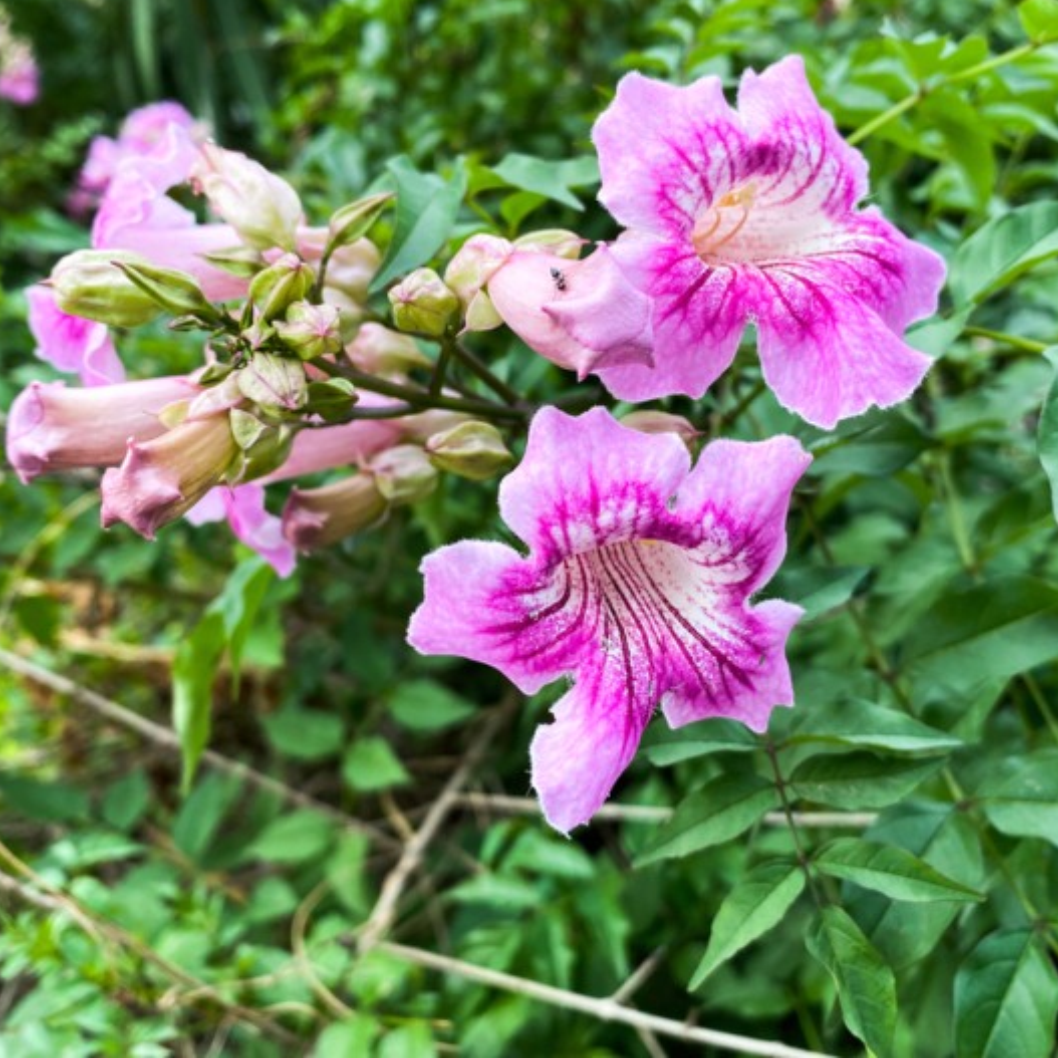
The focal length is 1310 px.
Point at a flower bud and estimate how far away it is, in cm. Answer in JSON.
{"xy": [165, 474], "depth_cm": 21.9}
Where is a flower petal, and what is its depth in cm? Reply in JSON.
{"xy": [589, 482], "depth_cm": 21.1}
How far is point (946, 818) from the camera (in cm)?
25.5
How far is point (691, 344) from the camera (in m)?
0.220
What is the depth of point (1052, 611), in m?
0.270
